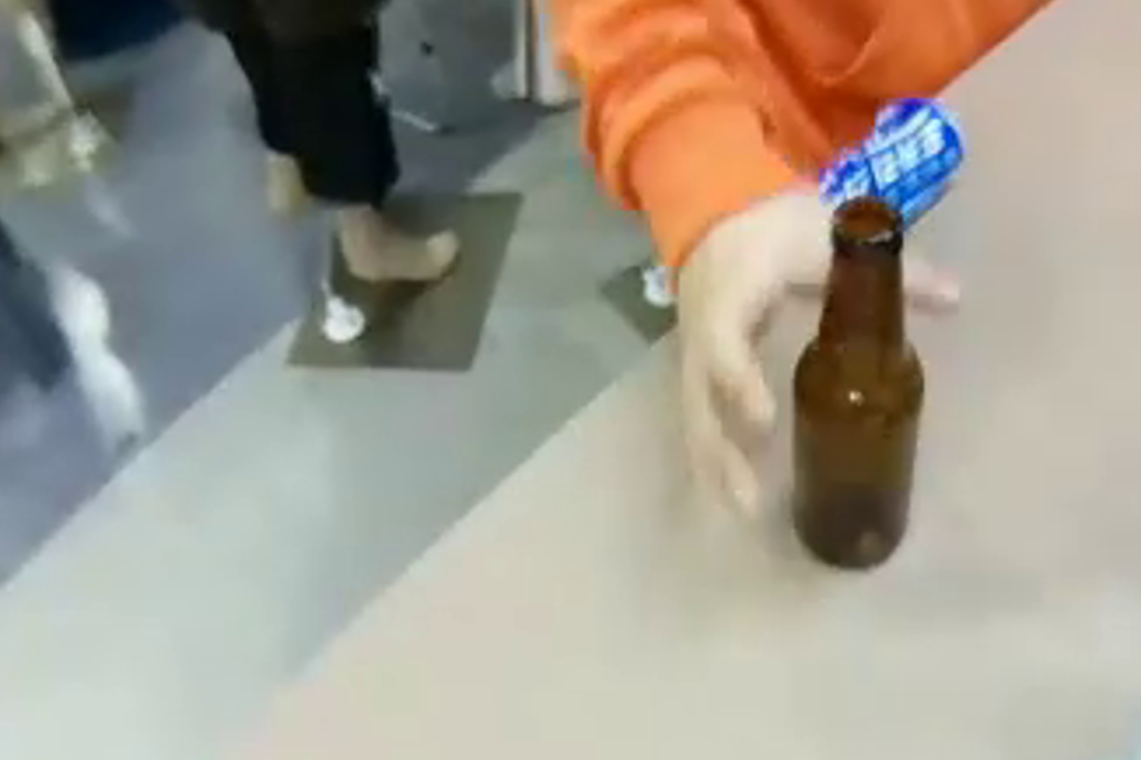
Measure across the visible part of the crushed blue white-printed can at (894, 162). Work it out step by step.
Physical span: about 4.9 cm
Edges: (870, 138), (932, 200)
Span in pixels = sqrt((932 - 870)^2 + (200 - 138)^2) = 88 px
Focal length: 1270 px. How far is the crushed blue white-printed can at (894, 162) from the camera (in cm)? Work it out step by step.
Depth = focal length * physical span / span in pixels = 1270 * 4.9 / 88 = 70.7 cm
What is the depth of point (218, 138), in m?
2.170
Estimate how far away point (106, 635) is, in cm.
159.8
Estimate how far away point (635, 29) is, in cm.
56.8
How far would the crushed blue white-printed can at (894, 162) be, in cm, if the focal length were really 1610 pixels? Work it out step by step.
Depth = focal length * physical span / span in pixels = 1610 * 4.9 / 88 = 89.6 cm
